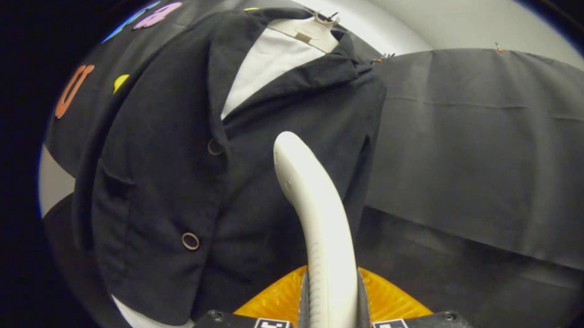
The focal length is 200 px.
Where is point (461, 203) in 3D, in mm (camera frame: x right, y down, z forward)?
(326, 80, 278)

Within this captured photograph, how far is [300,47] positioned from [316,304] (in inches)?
13.06

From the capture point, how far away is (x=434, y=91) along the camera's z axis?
437 mm

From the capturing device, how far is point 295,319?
0.06 metres

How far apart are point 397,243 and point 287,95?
404 mm

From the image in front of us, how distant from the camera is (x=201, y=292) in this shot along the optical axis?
179 millimetres

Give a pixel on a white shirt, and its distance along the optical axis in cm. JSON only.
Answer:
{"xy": [267, 62], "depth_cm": 23.8}

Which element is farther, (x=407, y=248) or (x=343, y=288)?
(x=407, y=248)

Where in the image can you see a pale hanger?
(307, 31)

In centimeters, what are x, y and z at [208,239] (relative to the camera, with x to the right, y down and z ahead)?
(-9.6, 8.7, 19.0)

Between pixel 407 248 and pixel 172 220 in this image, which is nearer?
pixel 172 220

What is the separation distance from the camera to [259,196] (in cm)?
21.7

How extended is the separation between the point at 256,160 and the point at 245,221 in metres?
0.08

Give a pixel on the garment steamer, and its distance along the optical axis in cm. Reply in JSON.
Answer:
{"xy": [323, 254], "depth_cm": 10.3}

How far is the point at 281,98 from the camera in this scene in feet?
0.76

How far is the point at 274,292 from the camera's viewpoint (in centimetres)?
8.9

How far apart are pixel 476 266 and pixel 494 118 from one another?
0.39m

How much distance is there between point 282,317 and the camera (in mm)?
64

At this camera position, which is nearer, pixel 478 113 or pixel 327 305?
pixel 327 305

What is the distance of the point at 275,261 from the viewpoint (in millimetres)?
213
